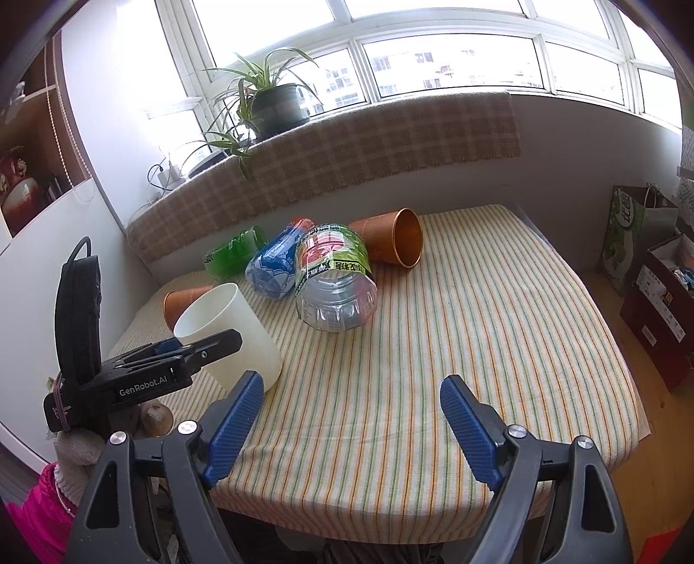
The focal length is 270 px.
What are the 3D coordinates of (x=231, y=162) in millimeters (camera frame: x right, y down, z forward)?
(-226, -264, 429)

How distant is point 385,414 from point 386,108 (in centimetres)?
44.8

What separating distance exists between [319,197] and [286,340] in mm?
301

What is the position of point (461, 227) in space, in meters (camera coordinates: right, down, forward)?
(0.169, -0.110, 0.369)

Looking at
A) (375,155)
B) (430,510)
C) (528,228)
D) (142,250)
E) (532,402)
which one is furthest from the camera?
(142,250)

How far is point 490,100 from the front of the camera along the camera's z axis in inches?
12.75

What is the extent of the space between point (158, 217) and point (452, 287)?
64.2 centimetres

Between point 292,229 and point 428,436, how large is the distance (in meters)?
0.323

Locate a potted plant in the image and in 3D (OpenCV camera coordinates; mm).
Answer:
(269,104), at (-179, -437, 460)

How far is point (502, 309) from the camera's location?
0.784 feet

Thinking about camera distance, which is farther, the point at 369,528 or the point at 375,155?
the point at 375,155

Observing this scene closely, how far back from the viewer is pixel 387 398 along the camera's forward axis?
0.213 metres

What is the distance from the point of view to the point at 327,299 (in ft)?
0.836

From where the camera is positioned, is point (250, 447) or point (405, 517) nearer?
point (405, 517)

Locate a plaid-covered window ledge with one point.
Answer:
[347, 161]

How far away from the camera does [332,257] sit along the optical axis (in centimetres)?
25.1

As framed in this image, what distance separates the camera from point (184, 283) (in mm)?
518

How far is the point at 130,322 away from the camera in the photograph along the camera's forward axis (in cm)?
52.6

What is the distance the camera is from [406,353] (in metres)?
0.239
